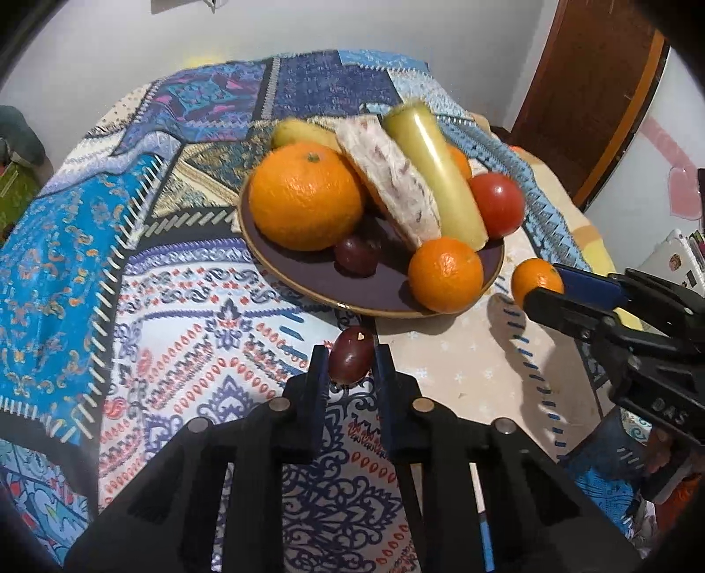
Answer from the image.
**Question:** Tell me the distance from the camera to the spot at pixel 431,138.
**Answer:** Roughly 0.148 meters.

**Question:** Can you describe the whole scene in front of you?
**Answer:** A dark plate holding oranges and other produce sits on a colorful patchwork-patterned cloth. My black gripper jaws are around a dark red, grape-like fruit in front of the plate, while another black gripper on the right holds a small orange fruit. A pale wall and a brown door are in the background.

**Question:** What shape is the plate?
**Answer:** The plate is round.

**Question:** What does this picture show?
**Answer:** It shows two black grippers handling small fruits beside a plate of produce on a brightly patterned cloth.

